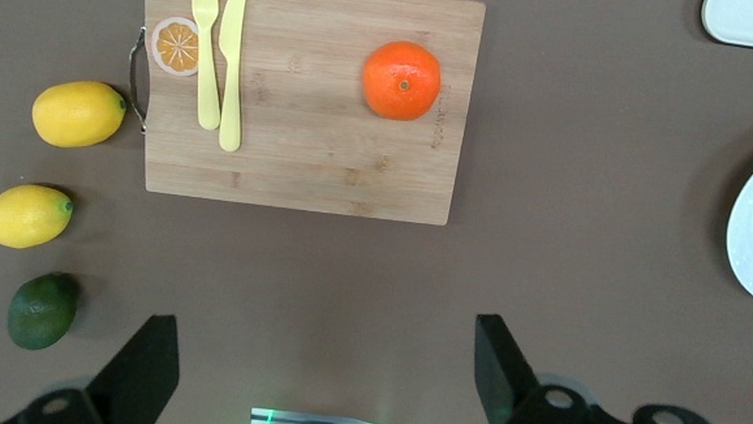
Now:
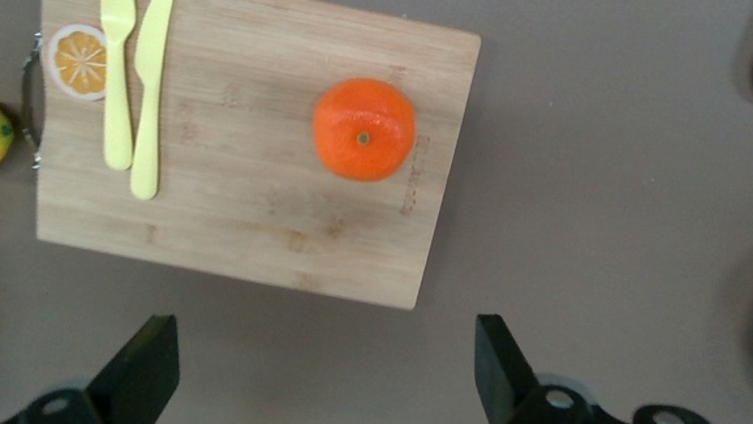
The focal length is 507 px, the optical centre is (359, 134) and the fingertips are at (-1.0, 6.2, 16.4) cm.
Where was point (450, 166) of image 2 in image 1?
[467, 107]
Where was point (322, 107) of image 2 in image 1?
[369, 65]
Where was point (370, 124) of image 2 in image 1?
[408, 73]
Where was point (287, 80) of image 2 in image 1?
[338, 48]
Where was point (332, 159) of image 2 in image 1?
[380, 103]
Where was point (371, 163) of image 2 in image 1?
[410, 104]
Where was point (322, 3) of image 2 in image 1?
out of view
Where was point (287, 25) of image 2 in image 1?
[335, 5]
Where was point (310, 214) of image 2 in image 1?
[361, 154]
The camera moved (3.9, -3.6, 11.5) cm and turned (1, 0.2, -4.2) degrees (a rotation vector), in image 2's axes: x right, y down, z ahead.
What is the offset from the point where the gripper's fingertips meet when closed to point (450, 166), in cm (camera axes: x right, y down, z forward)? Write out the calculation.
Same point in image 1: (467, 107)
Lens distortion: small
Corrected for the turn = (467, 107) rotated by (-1, -0.2, 4.2) degrees = (466, 124)
Disparity in y = 124 - 166 = -42 px
Pixels from centre = 124 - 134 = -10 px
Depth = (focal length * move down - pixels from centre * move ahead) / disparity = (507 * (-3.6) - (-10) * 11.5) / (-42) = (-1825.2 - (-115)) / (-42) = -1710.2 / (-42) = 40.7 cm
Right of the camera = (x - centre x) * depth / focal length = (450 - 359) * 40.7 / 507 = 7.3 cm
Down from the camera = (y - centre y) * depth / focal length = (166 - 134) * 40.7 / 507 = 2.6 cm
Offset = (right, down, depth) - fingertips = (7.3, 2.6, 40.7) - (-1.0, 6.2, 16.4) = (8.3, -3.6, 24.3) cm
If I closed now, would that point be between the fingertips? no
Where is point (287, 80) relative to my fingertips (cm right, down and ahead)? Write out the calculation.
Same point in image 1: (338, 48)
Lens distortion: small
Corrected for the turn = (338, 48) rotated by (-1, -0.2, 4.2) degrees = (342, 56)
Disparity in x = 342 - 287 = 55 px
Pixels from centre = 342 - 359 = -17 px
Depth = (focal length * move right - pixels from centre * move ahead) / disparity = (507 * 3.9 - (-17) * 11.5) / 55 = (1977.3 - (-195.5)) / 55 = 2172.8 / 55 = 39.5 cm
Right of the camera = (x - centre x) * depth / focal length = (287 - 359) * 39.5 / 507 = -5.6 cm
Down from the camera = (y - centre y) * depth / focal length = (80 - 134) * 39.5 / 507 = -4.2 cm
Offset = (right, down, depth) - fingertips = (-5.6, -4.2, 39.5) - (-1.0, 6.2, 16.4) = (-4.6, -10.4, 23.1) cm
If I closed now, would that point be between the fingertips? no
